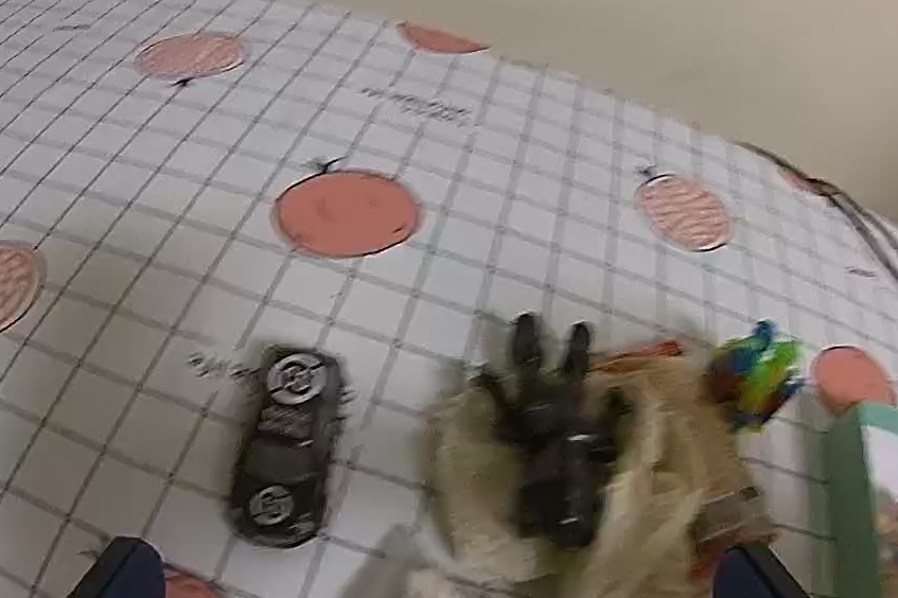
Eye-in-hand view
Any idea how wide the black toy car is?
Roughly 1.3 inches.
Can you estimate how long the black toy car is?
Roughly 2.7 inches.
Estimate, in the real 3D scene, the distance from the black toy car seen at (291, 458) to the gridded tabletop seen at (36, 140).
Roughly 9.8 inches.
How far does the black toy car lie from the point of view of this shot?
Roughly 7.9 inches.
